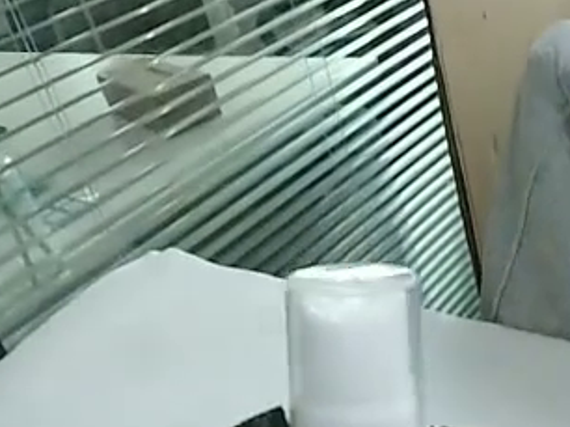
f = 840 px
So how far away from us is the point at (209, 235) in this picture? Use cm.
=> 95.2 centimetres.
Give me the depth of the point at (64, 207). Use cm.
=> 82.8 centimetres.
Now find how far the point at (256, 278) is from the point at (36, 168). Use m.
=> 0.245 metres.
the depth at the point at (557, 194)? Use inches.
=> 19.3 inches.
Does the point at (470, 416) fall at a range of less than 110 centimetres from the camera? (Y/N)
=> Y.
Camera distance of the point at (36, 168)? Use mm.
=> 805 millimetres.
